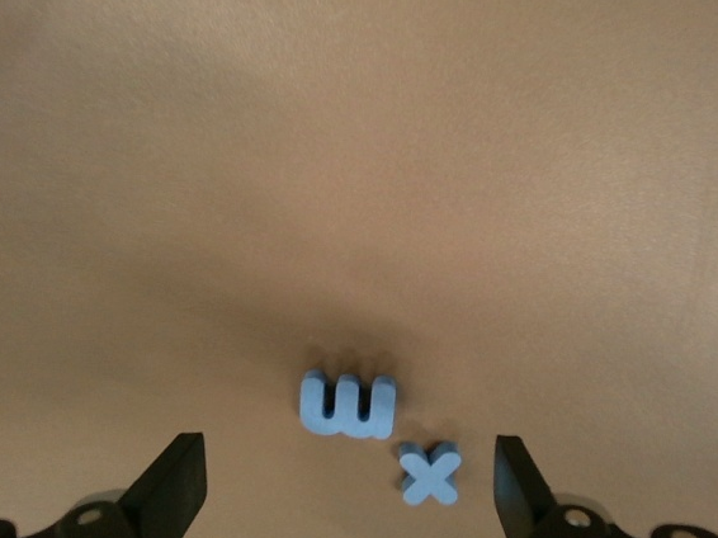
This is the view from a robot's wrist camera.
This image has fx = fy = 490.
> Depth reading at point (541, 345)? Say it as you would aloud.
Seven inches
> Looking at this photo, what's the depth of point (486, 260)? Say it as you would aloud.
Seven inches
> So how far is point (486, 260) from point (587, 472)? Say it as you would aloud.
Four inches
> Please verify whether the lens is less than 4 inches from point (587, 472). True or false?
False
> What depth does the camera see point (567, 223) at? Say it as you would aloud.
Seven inches
